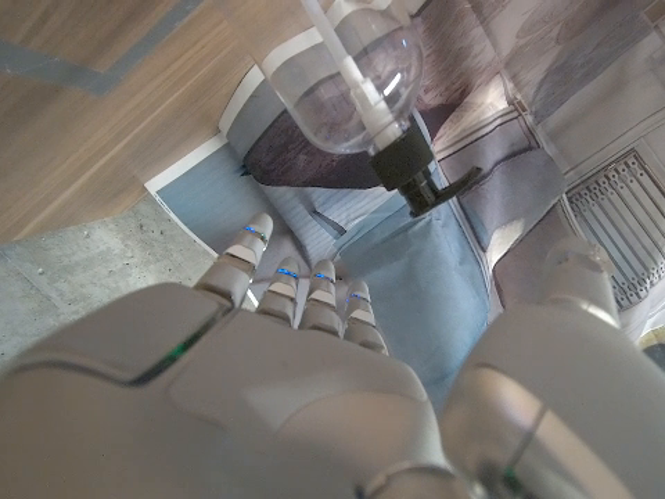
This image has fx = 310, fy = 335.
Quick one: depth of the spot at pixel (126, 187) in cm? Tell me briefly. Roughly 45.6 cm.
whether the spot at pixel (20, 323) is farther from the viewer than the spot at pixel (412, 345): nope
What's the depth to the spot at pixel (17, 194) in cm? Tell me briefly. 30.7 cm.
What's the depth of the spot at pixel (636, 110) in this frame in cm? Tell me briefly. Maybe 38.1 cm.
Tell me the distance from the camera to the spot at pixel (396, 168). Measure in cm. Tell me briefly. 14.8 cm.
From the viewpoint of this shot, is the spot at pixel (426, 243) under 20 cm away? nope
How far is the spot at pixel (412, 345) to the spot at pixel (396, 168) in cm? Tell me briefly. Around 37.4 cm.
